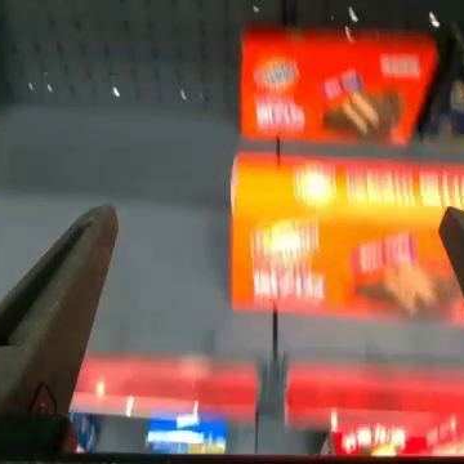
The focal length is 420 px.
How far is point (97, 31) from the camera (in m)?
0.420
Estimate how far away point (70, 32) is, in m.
0.422
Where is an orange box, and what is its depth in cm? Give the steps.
Location: (335, 83)
Endpoints: (241, 82), (426, 88)
Span in pixels = √((426 - 241)² + (88 - 82)²) = 185 px
Physical span ≈ 18.2 cm
Depth = focal length × physical span / span in pixels = 420 × 18.2 / 185 = 41.3 cm
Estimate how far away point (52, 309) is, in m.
0.082
